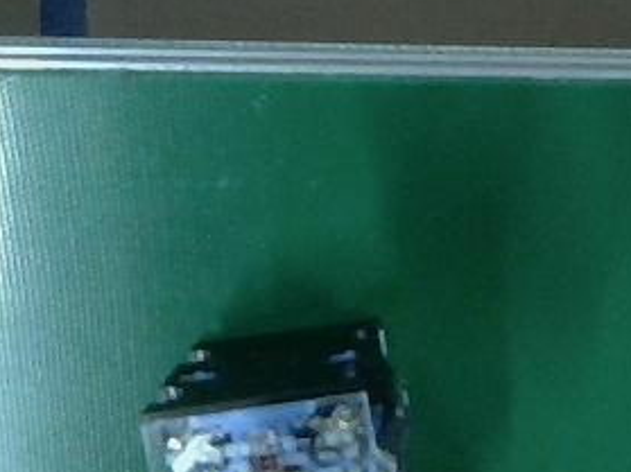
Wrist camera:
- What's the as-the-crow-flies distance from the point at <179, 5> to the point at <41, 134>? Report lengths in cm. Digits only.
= 7.0
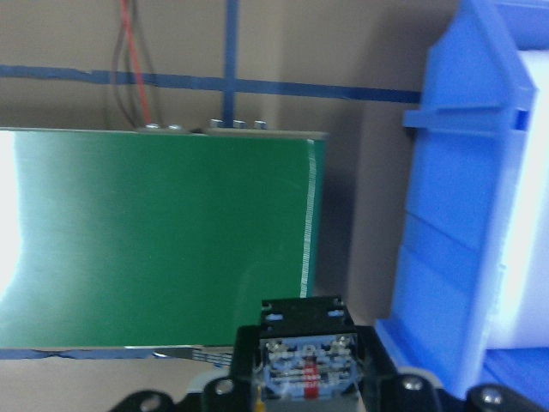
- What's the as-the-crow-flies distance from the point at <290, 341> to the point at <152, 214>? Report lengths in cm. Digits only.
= 16.0
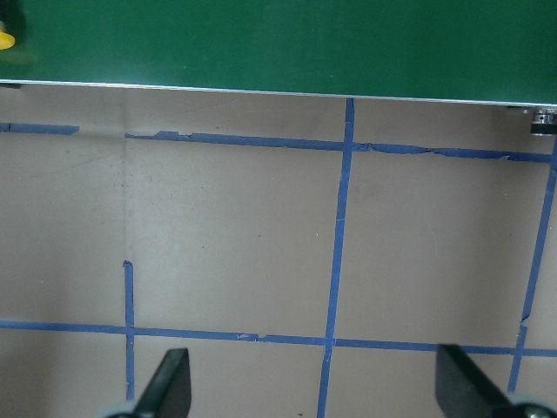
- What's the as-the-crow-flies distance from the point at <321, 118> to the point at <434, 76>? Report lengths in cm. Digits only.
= 12.5
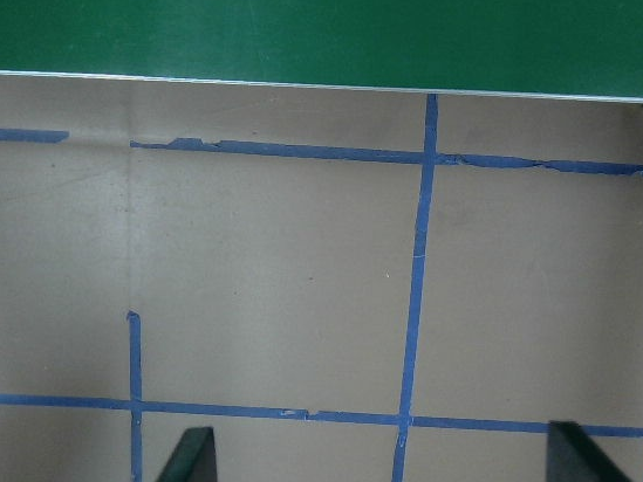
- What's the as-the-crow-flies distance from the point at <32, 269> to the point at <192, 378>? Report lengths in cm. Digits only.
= 16.9
